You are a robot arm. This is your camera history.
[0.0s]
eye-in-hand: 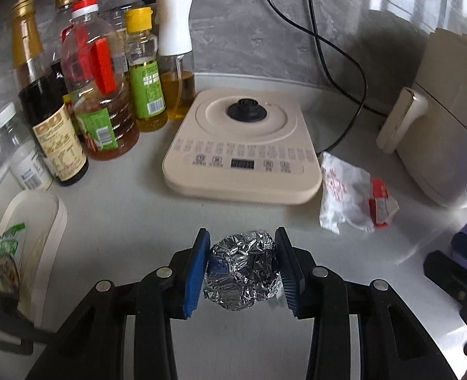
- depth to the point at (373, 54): 250 millimetres
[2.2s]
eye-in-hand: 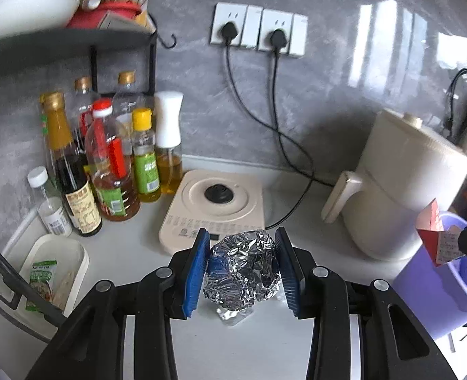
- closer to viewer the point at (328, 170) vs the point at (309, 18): the point at (309, 18)
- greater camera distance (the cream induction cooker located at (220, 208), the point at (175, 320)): the cream induction cooker located at (220, 208)
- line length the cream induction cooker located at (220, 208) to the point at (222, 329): 210 millimetres
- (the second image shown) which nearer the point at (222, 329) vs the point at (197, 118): the point at (222, 329)
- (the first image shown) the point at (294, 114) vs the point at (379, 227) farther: the point at (294, 114)
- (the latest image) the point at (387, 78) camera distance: 317 millimetres
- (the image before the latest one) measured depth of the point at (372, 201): 203 millimetres
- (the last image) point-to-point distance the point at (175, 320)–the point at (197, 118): 371 millimetres
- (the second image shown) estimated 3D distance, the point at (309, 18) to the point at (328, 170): 351 millimetres
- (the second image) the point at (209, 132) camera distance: 434 millimetres
